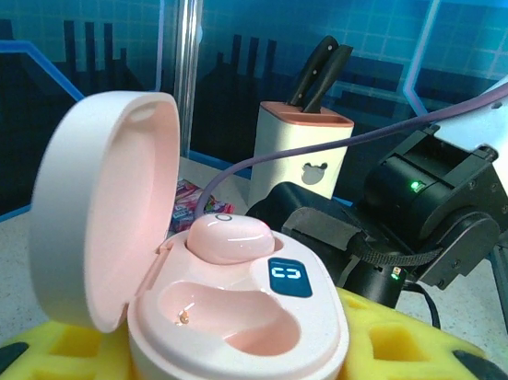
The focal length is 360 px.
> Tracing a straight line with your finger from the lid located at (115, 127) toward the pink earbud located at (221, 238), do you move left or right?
right
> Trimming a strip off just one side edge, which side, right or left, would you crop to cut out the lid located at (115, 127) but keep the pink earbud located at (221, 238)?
left
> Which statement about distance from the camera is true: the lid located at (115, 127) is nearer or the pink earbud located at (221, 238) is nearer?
the lid is nearer
